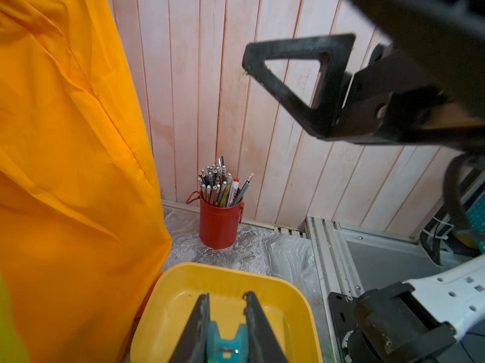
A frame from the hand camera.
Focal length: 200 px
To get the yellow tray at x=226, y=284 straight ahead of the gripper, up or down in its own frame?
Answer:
down
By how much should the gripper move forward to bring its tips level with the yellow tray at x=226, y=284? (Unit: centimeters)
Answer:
18.9 cm
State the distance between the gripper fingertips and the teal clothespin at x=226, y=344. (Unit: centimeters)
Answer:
2.2 cm
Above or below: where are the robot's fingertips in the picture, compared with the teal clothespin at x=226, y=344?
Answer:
above
